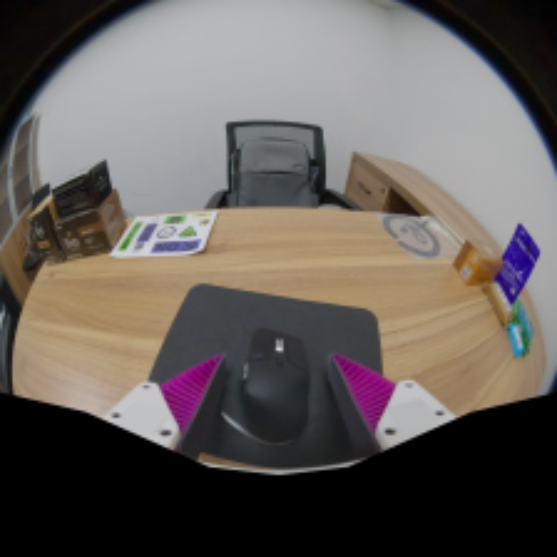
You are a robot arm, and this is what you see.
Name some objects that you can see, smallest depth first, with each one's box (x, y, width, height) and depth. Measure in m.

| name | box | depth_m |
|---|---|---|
| black computer mouse | [234, 328, 77, 117] | 0.157 |
| black mouse pad | [149, 283, 234, 184] | 0.247 |
| white sticker sheet | [109, 211, 110, 48] | 0.365 |
| black office chair | [206, 122, 155, 89] | 0.732 |
| wooden cabinet | [346, 154, 74, 62] | 0.994 |

